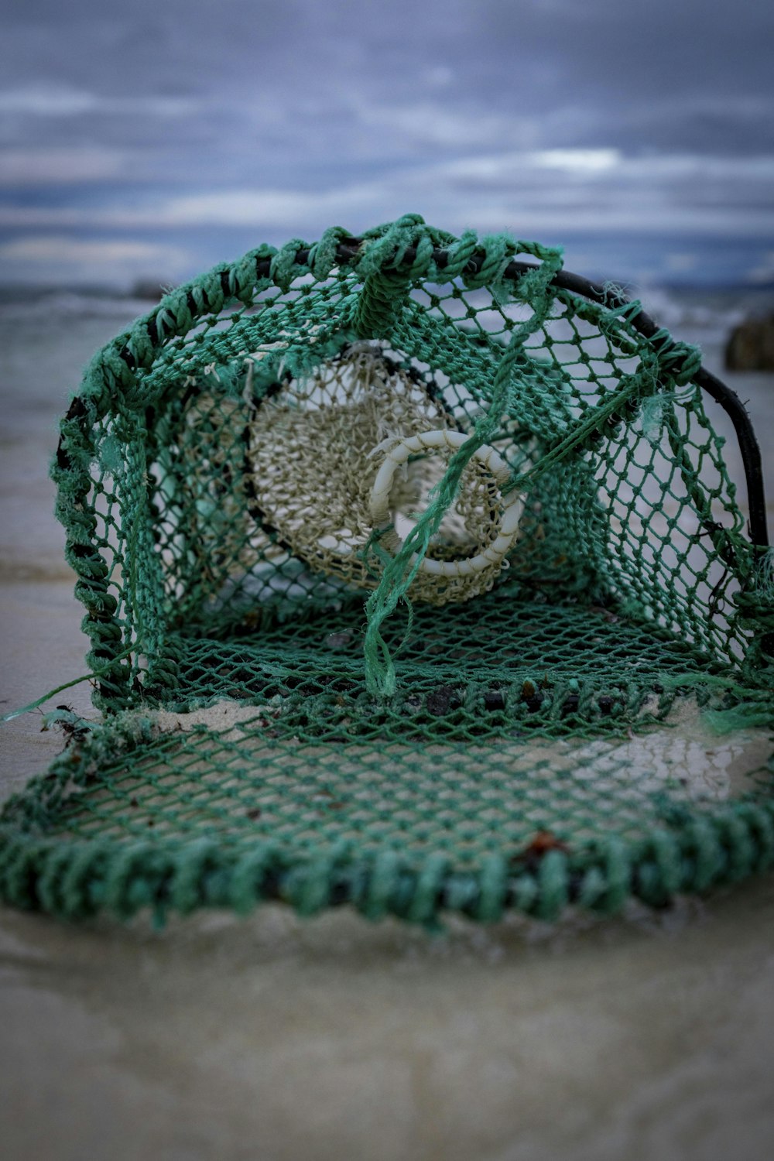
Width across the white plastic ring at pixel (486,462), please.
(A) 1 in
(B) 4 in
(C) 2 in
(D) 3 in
(B) 4 in

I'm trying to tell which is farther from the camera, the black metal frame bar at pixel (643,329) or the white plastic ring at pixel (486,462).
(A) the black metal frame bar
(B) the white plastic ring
(B) the white plastic ring

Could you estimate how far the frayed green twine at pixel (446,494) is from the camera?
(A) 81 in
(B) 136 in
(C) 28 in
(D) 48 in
(C) 28 in

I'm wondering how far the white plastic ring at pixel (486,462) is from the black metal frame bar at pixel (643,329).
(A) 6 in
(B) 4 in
(A) 6 in

